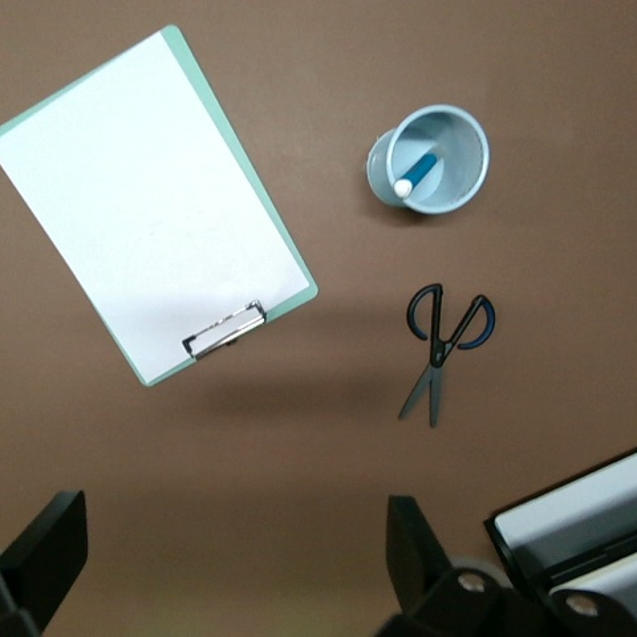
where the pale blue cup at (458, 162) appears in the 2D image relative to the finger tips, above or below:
Above.
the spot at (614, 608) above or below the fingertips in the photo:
Below.
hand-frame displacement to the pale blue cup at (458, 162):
Right by 18.8cm, then up by 17.2cm, then forward by 34.2cm.
